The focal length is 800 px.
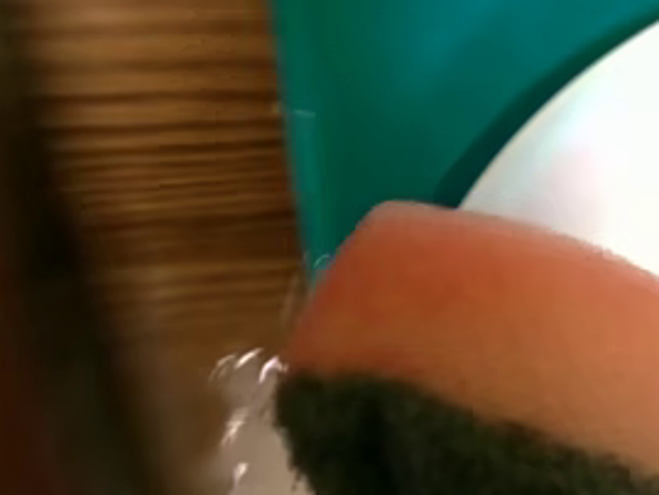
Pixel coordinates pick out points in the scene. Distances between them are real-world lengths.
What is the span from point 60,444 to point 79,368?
0.065 feet

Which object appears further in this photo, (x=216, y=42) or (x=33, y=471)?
(x=33, y=471)

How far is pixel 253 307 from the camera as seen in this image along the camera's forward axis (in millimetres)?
167

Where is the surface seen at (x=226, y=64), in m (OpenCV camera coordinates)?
(-0.017, -0.032, 0.151)

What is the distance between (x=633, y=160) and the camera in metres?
0.15

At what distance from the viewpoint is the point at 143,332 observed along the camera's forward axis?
17.0cm

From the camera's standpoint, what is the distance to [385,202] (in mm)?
156

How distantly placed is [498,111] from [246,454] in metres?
0.09

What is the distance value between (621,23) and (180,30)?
0.08 m

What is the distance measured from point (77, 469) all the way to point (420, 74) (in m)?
0.11

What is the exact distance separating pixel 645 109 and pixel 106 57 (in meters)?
0.10

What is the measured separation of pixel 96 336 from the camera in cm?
17.1

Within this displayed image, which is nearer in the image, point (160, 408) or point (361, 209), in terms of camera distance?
point (361, 209)

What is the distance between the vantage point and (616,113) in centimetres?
14.7

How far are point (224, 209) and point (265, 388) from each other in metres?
0.04

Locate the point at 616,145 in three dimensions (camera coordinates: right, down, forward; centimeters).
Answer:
(5.5, -2.0, 14.9)

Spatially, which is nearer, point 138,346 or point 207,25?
point 207,25

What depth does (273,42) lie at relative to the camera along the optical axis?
0.490ft

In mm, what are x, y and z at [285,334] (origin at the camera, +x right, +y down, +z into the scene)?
(-9, 18, 168)

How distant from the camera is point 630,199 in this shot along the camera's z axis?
153mm

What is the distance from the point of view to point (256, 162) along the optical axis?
6.17 inches
